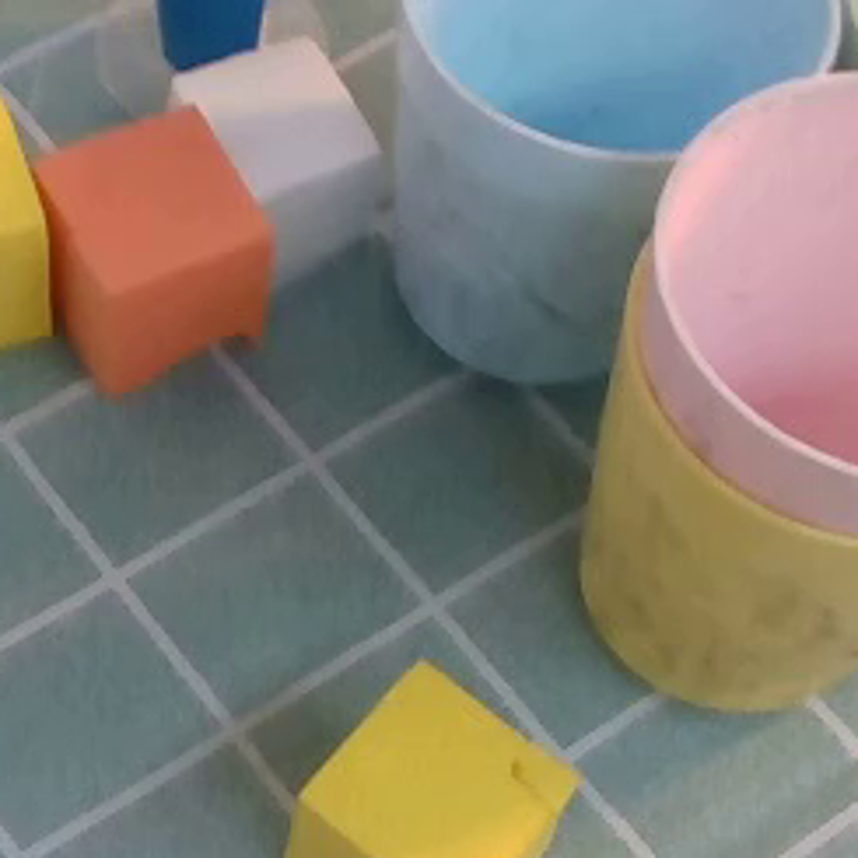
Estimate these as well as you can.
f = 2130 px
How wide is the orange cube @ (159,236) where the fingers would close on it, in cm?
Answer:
Something like 4.3cm.
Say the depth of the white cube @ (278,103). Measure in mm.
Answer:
431mm, roughly.
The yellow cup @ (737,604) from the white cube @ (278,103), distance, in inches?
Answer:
approx 5.8in
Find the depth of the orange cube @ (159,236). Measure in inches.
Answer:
Its depth is about 16.0in.
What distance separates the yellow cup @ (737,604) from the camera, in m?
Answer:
Roughly 0.359m.
